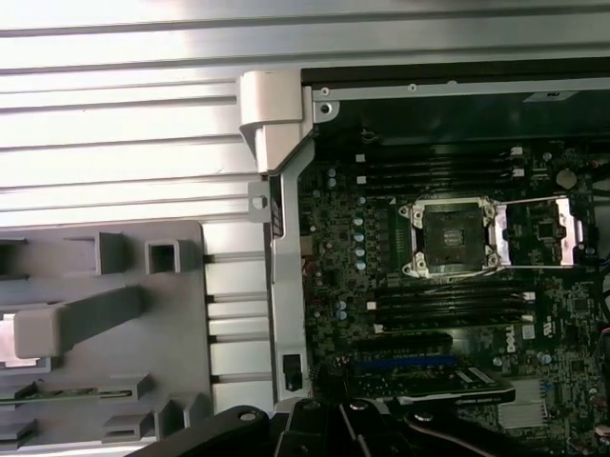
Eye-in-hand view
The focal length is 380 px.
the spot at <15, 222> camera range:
37.3 centimeters
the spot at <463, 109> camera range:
24.7 centimeters
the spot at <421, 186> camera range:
36.1 centimeters
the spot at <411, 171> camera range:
36.1 centimeters
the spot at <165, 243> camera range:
33.2 centimeters
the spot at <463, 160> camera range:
36.2 centimeters
